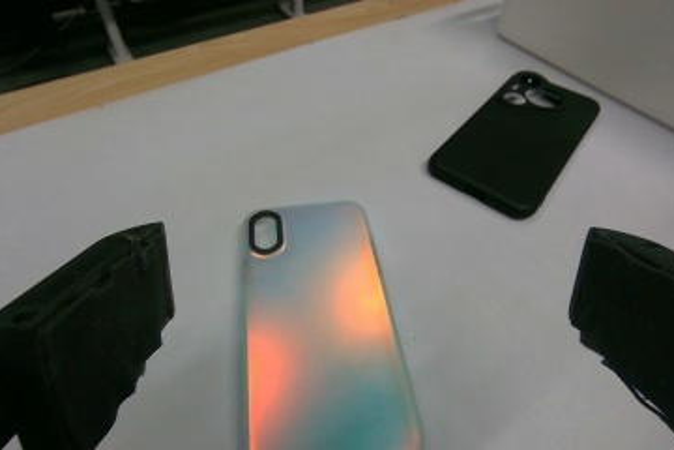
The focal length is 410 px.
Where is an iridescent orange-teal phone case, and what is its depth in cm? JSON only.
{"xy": [324, 329], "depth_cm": 19.9}
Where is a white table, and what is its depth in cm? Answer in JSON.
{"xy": [124, 160], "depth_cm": 28.3}
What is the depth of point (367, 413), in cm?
17.5
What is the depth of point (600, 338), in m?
0.079
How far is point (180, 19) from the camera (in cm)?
177.2
